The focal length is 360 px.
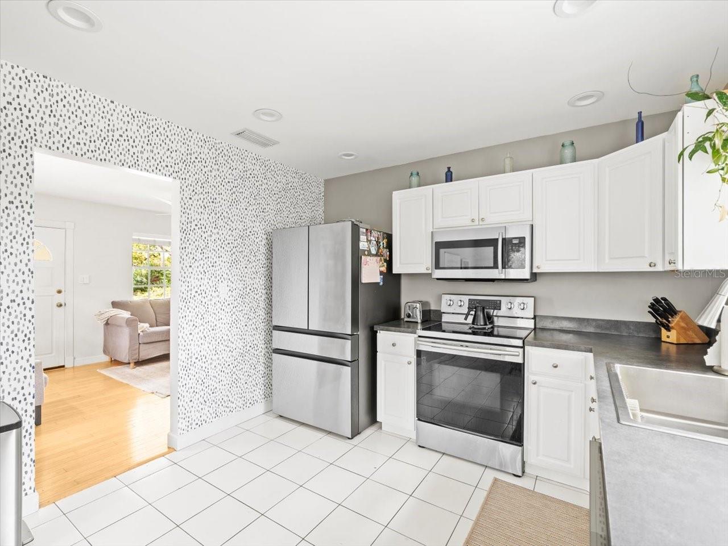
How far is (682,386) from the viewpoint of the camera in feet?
5.03

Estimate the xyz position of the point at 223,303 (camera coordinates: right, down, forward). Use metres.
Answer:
(-1.20, 0.26, 3.08)

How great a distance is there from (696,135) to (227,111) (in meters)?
2.65

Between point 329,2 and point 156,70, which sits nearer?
point 329,2

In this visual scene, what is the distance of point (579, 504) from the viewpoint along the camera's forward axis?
2105mm

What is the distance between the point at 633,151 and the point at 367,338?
7.36ft

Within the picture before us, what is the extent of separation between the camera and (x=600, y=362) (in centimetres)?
175

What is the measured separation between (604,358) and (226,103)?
8.84 feet

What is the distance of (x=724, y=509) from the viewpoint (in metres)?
0.66

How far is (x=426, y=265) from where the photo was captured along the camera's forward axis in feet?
10.2

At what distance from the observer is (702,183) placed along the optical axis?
1627mm

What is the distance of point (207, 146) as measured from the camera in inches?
116

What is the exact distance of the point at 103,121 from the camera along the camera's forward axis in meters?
2.31

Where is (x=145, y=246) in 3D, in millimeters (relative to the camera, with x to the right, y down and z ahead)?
(-3872, -474, 6402)

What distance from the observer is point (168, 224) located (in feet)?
21.7

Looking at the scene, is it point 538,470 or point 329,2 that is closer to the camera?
point 329,2

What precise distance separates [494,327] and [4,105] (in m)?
3.35

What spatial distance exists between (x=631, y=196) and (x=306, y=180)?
9.58 feet

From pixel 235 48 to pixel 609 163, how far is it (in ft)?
7.64

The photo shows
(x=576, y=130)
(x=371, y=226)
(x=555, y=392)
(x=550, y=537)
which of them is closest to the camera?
(x=550, y=537)

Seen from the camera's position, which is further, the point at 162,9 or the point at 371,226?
the point at 371,226

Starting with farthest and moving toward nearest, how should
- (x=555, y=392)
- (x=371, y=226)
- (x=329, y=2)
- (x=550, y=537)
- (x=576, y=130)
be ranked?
1. (x=371, y=226)
2. (x=576, y=130)
3. (x=555, y=392)
4. (x=550, y=537)
5. (x=329, y=2)

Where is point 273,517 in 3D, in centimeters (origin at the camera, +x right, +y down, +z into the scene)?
(-50, 136, 201)
